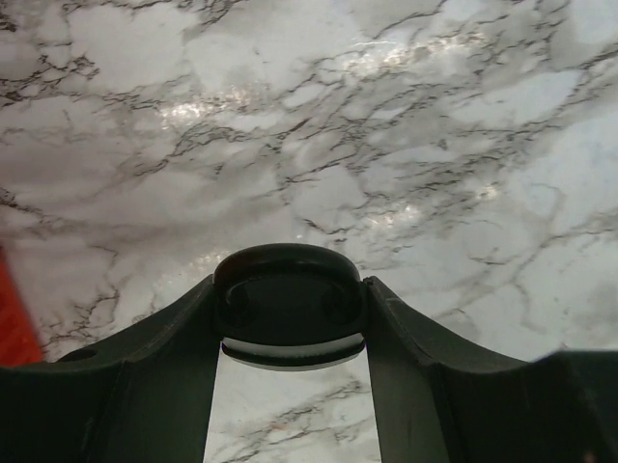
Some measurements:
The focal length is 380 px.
Estimate the distance from the camera to the point at (x=4, y=183).
(a) 21.3 centimetres (b) 12.0 centimetres

a

Give me the range from the camera to the point at (x=141, y=15).
(a) 19.2 centimetres (b) 40.0 centimetres (c) 57.7 centimetres (d) 27.7 centimetres

a

Nearer to camera: the point at (x=235, y=187), or the point at (x=328, y=392)?
(a) the point at (x=235, y=187) (b) the point at (x=328, y=392)

a

Looking at this photo, what's the depth of the point at (x=124, y=404)?
(a) 6.6 centimetres (b) 3.3 centimetres

a

